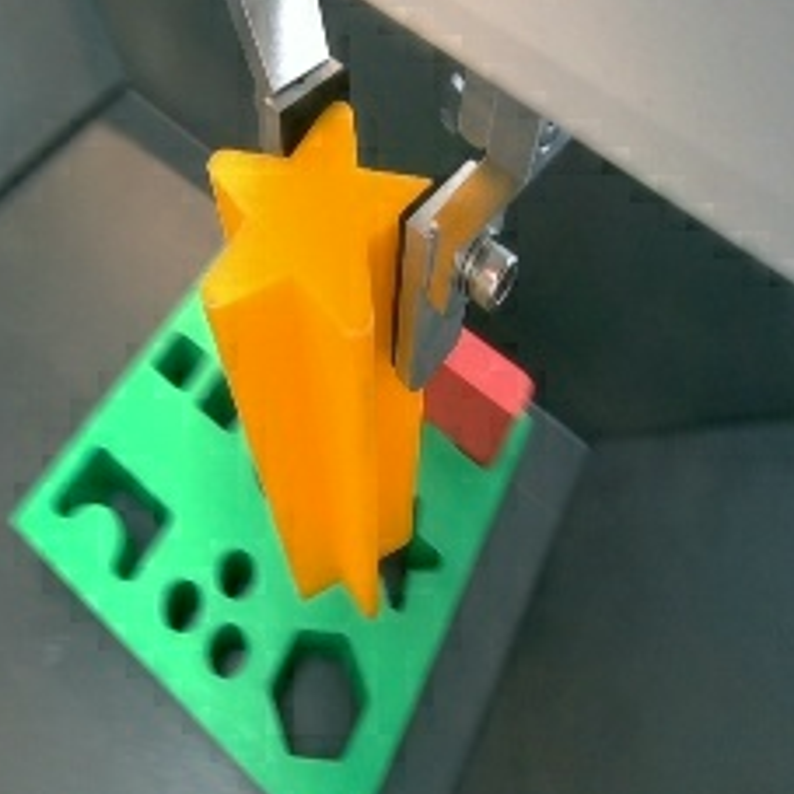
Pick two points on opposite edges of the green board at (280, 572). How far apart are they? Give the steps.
Physical span: about 24.3 cm
Edge pixels: (46, 474), (443, 641)
Span in the image = sqrt((443 - 46)^2 + (641 - 474)^2) = 431 px
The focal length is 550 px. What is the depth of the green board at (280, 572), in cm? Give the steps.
Depth = focal length * physical span / span in the image = 550 * 24.3 / 431 = 31.0 cm
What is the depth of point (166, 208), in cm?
47.5
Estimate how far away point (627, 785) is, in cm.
26.1
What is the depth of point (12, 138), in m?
0.474
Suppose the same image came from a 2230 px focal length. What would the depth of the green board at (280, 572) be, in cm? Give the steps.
Depth = focal length * physical span / span in the image = 2230 * 24.3 / 431 = 125.7 cm
